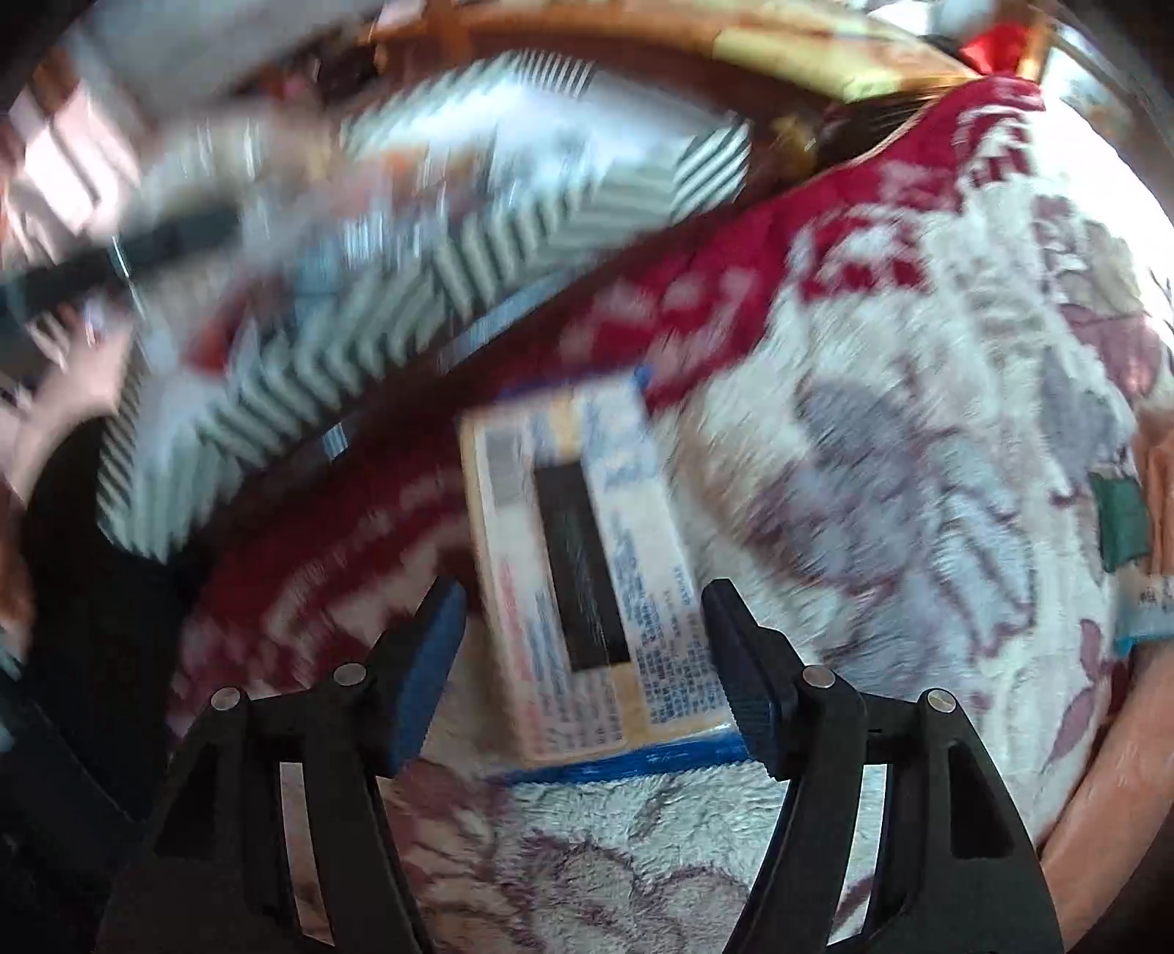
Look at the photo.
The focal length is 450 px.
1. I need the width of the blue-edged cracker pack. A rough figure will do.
Around 53 mm
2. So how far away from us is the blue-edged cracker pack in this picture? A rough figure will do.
Around 113 mm
